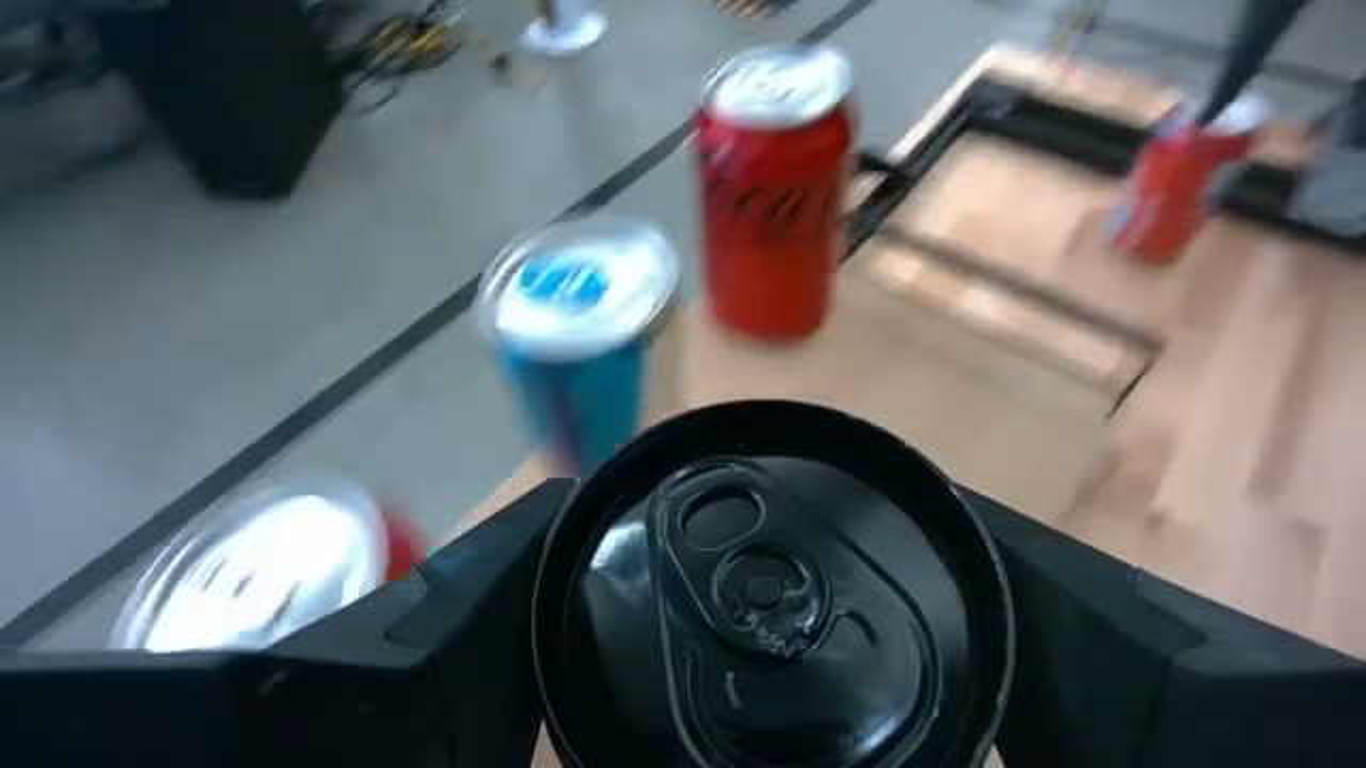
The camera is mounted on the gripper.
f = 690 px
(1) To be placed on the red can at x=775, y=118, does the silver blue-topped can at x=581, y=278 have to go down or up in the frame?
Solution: up
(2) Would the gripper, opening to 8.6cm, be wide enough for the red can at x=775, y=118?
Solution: yes
